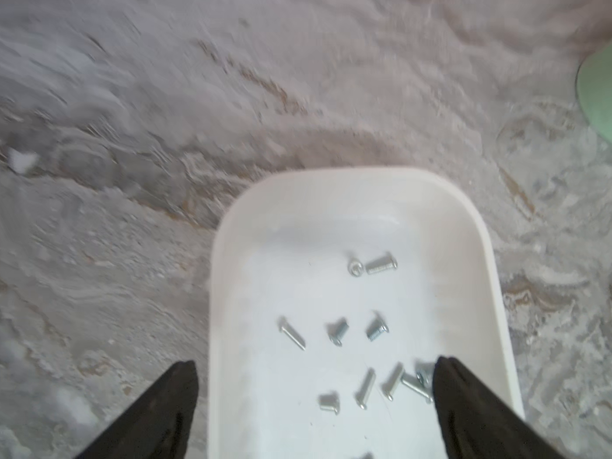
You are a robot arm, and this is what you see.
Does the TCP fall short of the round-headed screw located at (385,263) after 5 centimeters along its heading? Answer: yes
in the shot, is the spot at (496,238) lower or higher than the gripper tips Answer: higher
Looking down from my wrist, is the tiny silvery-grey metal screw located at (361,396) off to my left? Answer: no
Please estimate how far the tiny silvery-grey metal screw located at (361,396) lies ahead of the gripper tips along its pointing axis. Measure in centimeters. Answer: 6.3 centimeters
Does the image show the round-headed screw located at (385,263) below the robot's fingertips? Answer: no
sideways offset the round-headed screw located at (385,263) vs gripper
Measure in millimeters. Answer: right: 53 millimeters
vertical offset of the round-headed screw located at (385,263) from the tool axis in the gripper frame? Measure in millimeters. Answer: down: 52 millimeters
